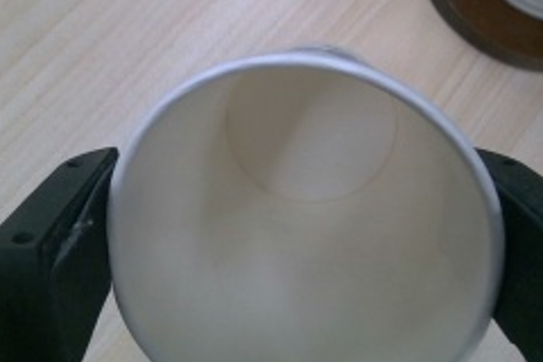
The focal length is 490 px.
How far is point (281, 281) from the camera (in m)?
0.111
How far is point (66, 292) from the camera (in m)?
0.071
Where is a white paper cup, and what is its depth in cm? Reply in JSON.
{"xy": [306, 238], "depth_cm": 12.6}
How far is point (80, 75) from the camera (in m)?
0.197
